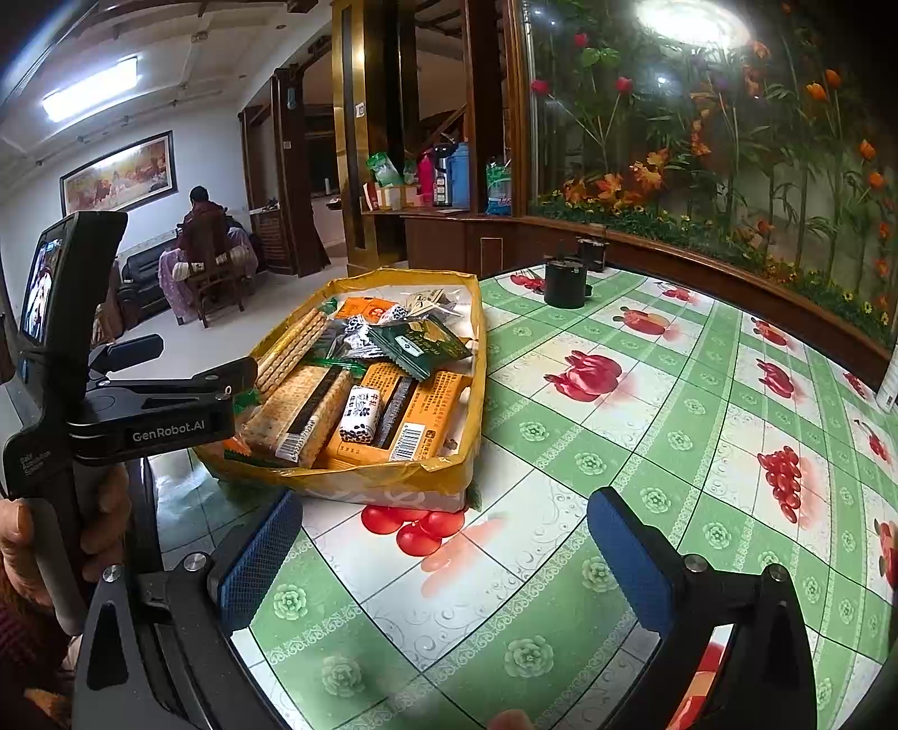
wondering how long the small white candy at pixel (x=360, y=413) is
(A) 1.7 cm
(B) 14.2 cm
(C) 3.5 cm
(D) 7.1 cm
(C) 3.5 cm
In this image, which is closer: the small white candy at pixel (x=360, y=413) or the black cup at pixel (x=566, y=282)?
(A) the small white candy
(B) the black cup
(A) the small white candy
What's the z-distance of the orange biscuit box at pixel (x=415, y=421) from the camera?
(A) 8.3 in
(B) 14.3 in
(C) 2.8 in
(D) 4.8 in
(A) 8.3 in
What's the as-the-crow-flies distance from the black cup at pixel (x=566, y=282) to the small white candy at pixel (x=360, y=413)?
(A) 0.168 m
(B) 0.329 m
(B) 0.329 m
